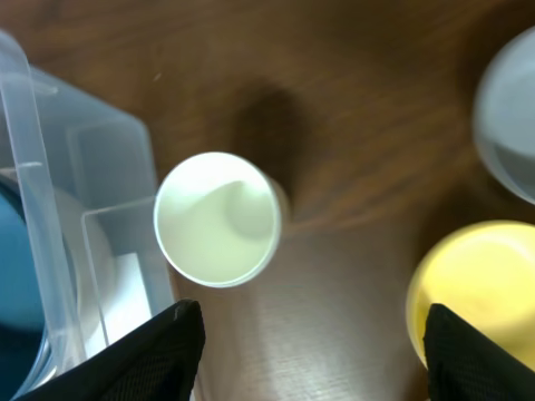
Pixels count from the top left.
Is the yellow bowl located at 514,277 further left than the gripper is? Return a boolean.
false

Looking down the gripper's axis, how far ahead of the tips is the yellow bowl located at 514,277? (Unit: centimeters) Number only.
14.6

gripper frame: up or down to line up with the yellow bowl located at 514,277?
down

